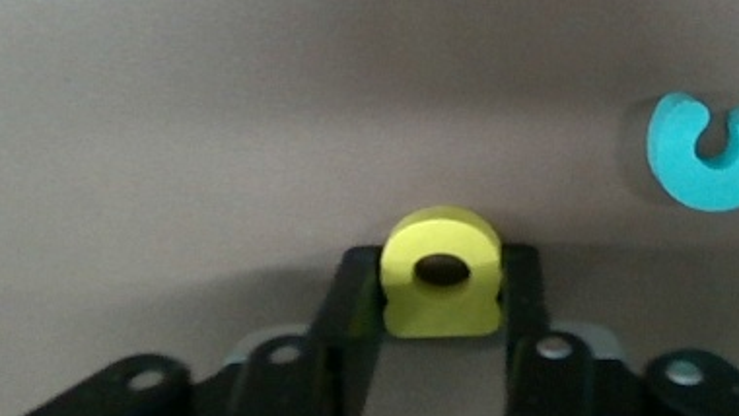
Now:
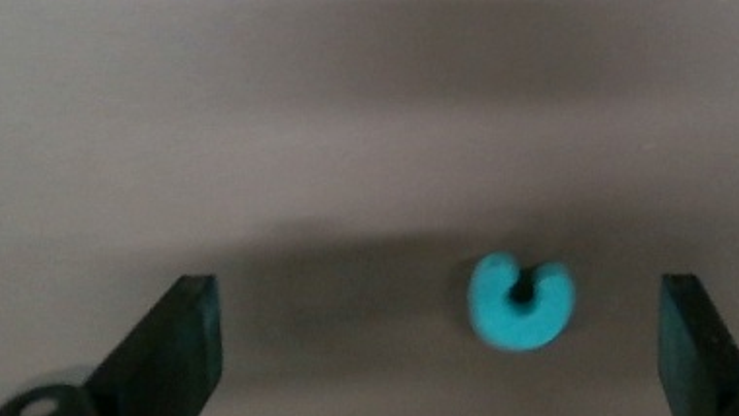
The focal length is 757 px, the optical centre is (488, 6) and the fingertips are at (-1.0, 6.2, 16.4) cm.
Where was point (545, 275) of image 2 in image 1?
out of view
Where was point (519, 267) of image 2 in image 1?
[708, 110]
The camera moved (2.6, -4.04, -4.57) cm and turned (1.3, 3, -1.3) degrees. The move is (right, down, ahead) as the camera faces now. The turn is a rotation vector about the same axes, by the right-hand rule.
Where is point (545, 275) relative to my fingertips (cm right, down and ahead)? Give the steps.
In image 1: out of view, so can't triangulate
Depth by eye ≈ 19.3 cm
Right of the camera = (x - centre x) × depth / focal length = (545 - 488) × 19.3 / 757 = 1.5 cm
Down from the camera = (y - centre y) × depth / focal length = (275 - 6) × 19.3 / 757 = 6.9 cm
Offset = (right, down, depth) - fingertips = (1.5, 6.9, 19.3) - (-1.0, 6.2, 16.4) = (2.5, 0.7, 2.9) cm
Would the fingertips close on that exact spot? no
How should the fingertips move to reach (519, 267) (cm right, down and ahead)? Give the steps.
In image 1: (708, 110)
Lens distortion: small
With the camera's turn undone = (708, 110) rotated by (-1.3, -3, 1.3) degrees = (664, 130)
Parallax in x = 664 - 519 = 145 px
Pixels from centre = 664 - 488 = 176 px
Depth = (focal length × move right - pixels from centre × move ahead) / parallax = (757 × 2.6 - 176 × (-4.57)) / 145 = (1968.2 - (-804.32)) / 145 = 2772.52 / 145 = 19.1 cm
Right of the camera = (x - centre x) × depth / focal length = (519 - 488) × 19.1 / 757 = 0.8 cm
Down from the camera = (y - centre y) × depth / focal length = (267 - 6) × 19.1 / 757 = 6.6 cm
Offset = (right, down, depth) - fingertips = (0.8, 6.6, 19.1) - (-1.0, 6.2, 16.4) = (1.8, 0.4, 2.7) cm
Would the fingertips close on that exact spot? no
